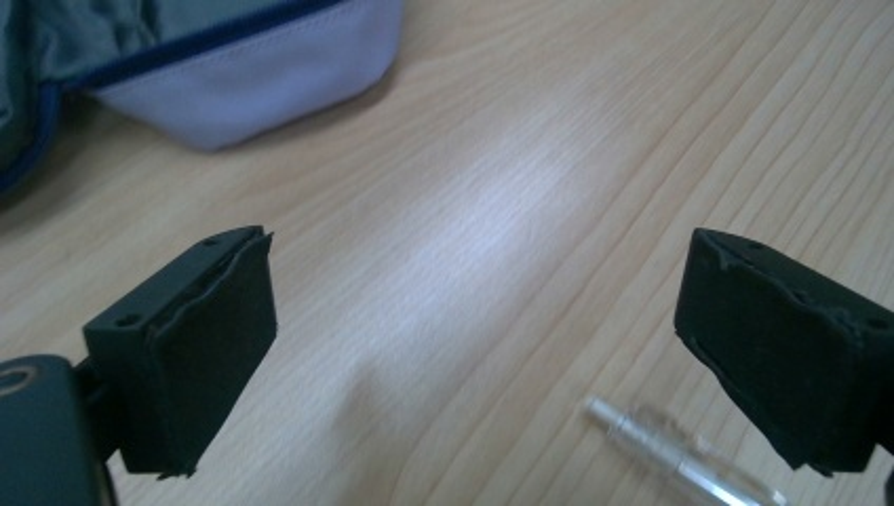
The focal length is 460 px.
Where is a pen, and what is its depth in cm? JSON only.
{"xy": [705, 477], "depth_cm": 12.5}
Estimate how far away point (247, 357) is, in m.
0.09
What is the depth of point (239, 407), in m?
0.14
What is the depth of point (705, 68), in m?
0.20
